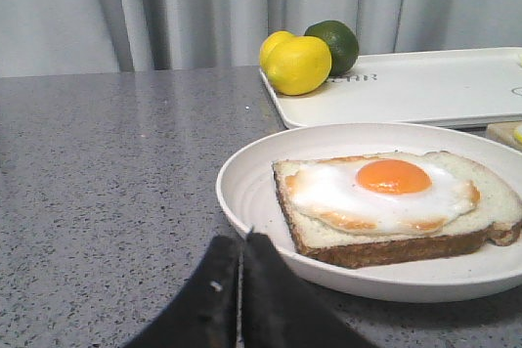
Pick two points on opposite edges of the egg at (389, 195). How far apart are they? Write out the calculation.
Actual size ~ 10.8 cm
Endpoints: (289, 195), (479, 195)
Apparent size = 479 - 289 = 190 px
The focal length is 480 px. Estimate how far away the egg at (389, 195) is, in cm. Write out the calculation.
Depth = focal length * actual size / apparent size = 480 * 10.8 / 190 = 27.3 cm
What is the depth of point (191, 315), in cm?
8.1
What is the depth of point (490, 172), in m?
0.30
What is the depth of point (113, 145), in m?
0.44
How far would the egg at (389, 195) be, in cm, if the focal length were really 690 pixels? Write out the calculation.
Depth = focal length * actual size / apparent size = 690 * 10.8 / 190 = 39.2 cm
